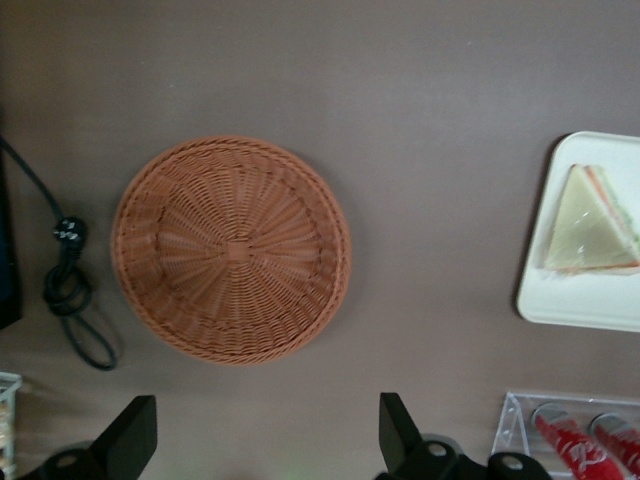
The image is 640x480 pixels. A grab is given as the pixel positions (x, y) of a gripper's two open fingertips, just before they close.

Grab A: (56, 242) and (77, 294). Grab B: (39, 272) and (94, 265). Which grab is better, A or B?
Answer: B

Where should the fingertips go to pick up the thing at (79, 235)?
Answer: [[41, 280], [100, 282]]

